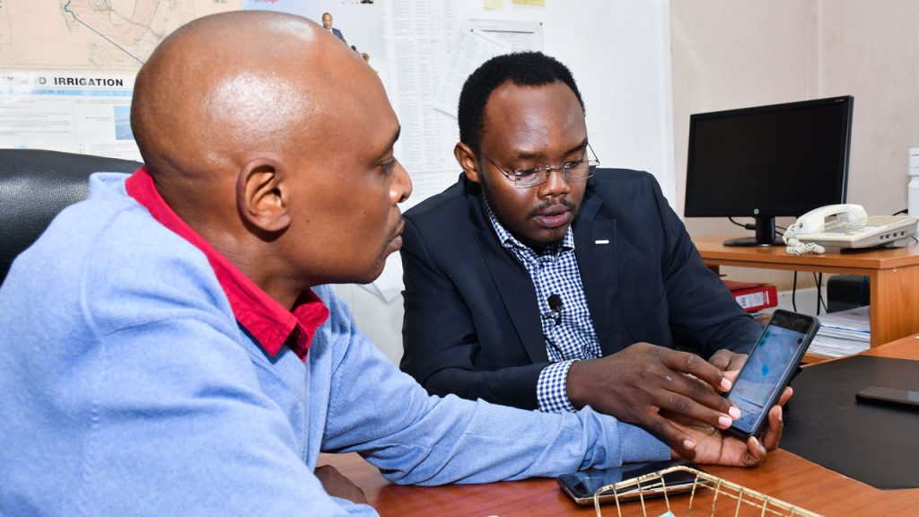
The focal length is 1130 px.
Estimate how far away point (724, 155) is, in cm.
231.6
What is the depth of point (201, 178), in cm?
102.6
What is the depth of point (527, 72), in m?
1.592
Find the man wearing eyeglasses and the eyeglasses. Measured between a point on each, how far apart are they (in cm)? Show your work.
Man wearing eyeglasses: pixel (561, 270), depth ≈ 164.0 cm
Eyeglasses: pixel (546, 170), depth ≈ 155.2 cm
Difference across the image ≈ 14.1 cm
Depth difference = 164.0 − 155.2 = 8.8 cm
Distance = √(difference across the image² + depth difference²) = √(14.1² + 8.8²) = 16.6 cm
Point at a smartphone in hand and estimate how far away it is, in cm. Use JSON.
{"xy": [769, 369], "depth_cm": 121.7}
